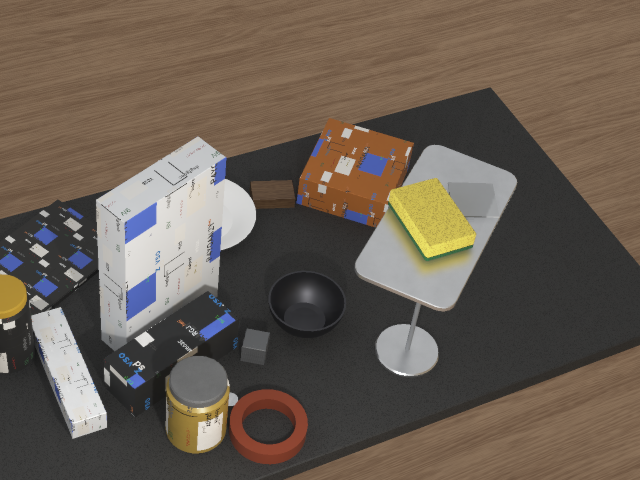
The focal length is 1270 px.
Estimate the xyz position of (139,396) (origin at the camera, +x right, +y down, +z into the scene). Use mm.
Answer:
(-251, 217, 1758)

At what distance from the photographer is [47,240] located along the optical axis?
1.979 m

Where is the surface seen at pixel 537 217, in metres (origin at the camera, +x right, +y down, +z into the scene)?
(0.367, -0.038, 2.136)

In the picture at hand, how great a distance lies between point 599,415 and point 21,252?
153.2 centimetres

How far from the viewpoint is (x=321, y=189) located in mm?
2058

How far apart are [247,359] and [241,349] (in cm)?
2.6

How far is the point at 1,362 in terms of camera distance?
178.8 cm

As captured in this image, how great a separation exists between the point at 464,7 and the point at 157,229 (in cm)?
244.1

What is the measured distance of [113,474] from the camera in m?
1.722

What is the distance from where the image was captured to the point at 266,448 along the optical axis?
1.747m

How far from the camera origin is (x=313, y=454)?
1.776 metres

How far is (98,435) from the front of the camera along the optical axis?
1761mm

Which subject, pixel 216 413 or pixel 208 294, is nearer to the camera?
pixel 216 413

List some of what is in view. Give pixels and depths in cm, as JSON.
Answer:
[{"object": "block", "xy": [255, 346], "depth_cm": 184.8}]

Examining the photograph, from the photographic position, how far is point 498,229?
210.7cm

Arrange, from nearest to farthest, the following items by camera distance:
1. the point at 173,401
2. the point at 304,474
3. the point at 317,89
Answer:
1. the point at 173,401
2. the point at 304,474
3. the point at 317,89

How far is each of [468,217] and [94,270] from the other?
1.973 ft

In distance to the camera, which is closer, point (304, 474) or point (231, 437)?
point (231, 437)
